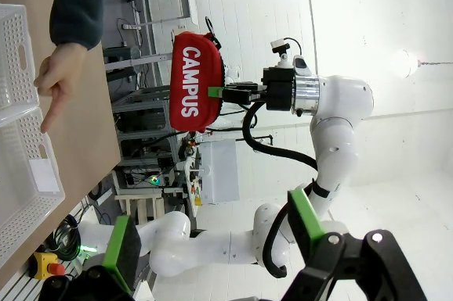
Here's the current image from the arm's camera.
Input: How much jaw opening does the red pouch at (197, 64) require (millimeters)? Return JSON.
Output: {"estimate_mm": 108}
Input: Estimate the actual length of the red pouch at (197, 64). [millimeters] Return JSON.
Output: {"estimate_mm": 203}
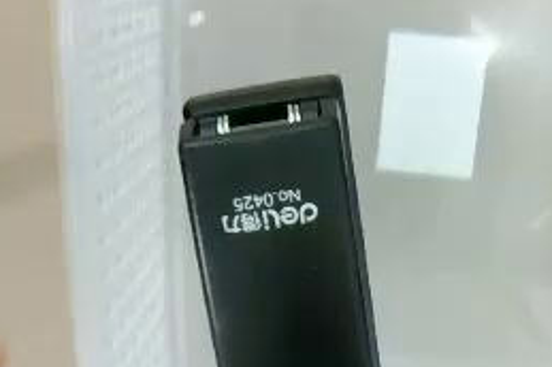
Input: How much jaw opening does the small white label at (435, 73) require (millimeters)? Return JSON.
Output: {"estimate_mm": 34}
Input: Estimate the actual length of the small white label at (435, 73). [millimeters] Return JSON.
Output: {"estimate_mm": 50}
